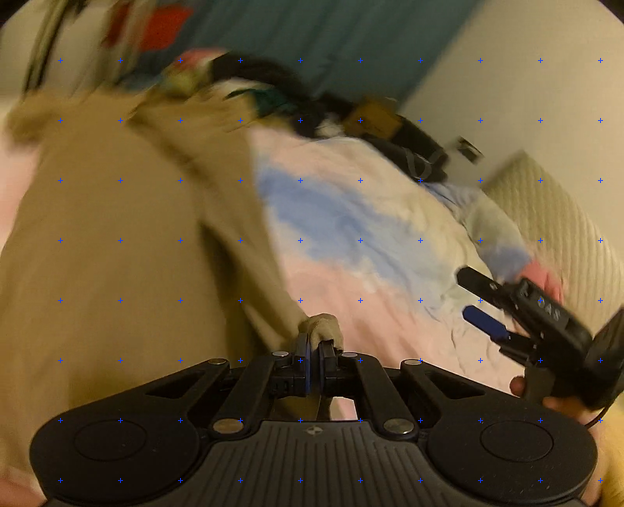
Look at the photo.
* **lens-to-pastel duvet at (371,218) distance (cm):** 57.7
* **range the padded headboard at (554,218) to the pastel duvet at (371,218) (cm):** 108.4
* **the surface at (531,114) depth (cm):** 109.1
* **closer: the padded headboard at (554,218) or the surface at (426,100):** padded headboard at (554,218)
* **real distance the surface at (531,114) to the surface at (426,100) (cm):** 76.0
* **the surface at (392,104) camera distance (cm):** 148.6
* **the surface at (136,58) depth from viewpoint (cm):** 89.0
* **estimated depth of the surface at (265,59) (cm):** 95.6
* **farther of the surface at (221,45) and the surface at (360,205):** surface at (221,45)
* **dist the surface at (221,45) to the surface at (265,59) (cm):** 37.9
